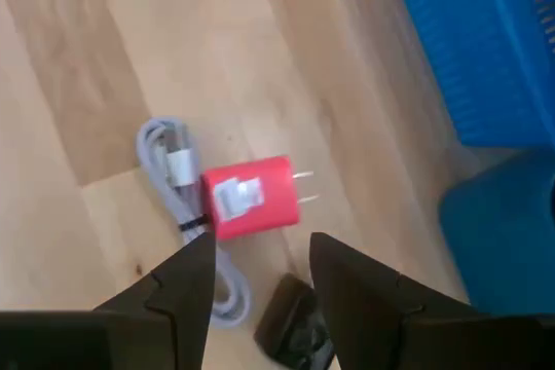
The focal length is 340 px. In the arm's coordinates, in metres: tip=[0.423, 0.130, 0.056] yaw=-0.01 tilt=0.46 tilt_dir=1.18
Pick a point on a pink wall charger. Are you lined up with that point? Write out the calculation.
Pink wall charger: at (252, 196)
Spot straight below the gripper: (240, 235)
Offset right in the picture ≈ 0.005 m
Offset up in the picture ≈ 0.017 m
Picture right, in the arm's axes = (cos(yaw), sin(yaw)) = (cos(-0.01), sin(-0.01)) = (1.000, -0.010)
Picture up, in the arm's axes = (-sin(yaw), cos(yaw)) = (0.010, 1.000)
Move = offset right × picture right + offset up × picture up = 0.005 × (1.000, -0.010) + 0.017 × (0.010, 1.000) = (0.005, 0.017) m
Goal = tip + move = (0.423, 0.130) + (0.005, 0.017) = (0.428, 0.147) m
Distance to move = √(0.005² + 0.017²) = 0.018 m
Lined up (within 0.02 m)? 0.018 < 0.02, so yes
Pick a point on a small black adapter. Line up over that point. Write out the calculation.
Small black adapter: at (291, 310)
Spot straight below the gripper: (240, 235)
Offset right in the picture ≈ 0.028 m
Offset up in the picture ≈ -0.039 m
Picture right, in the arm's axes = (cos(yaw), sin(yaw)) = (cos(-0.01), sin(-0.01)) = (1.000, -0.010)
Picture up, in the arm's axes = (-sin(yaw), cos(yaw)) = (0.010, 1.000)
Move = offset right × picture right + offset up × picture up = 0.028 × (1.000, -0.010) + (-0.039) × (0.010, 1.000) = (0.028, -0.039) m
Goal = tip + move = (0.423, 0.130) + (0.028, -0.039) = (0.451, 0.091) m
Distance to move = √(0.028² + (-0.039)²) = 0.048 m
Lined up before the move (within 0.02 m)? 0.048 ≥ 0.02, so no
